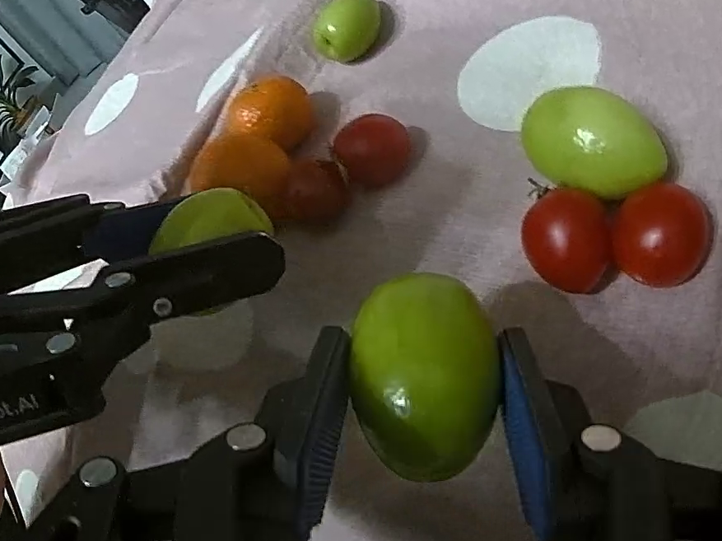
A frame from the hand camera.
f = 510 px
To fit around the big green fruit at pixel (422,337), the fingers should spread 3 cm.
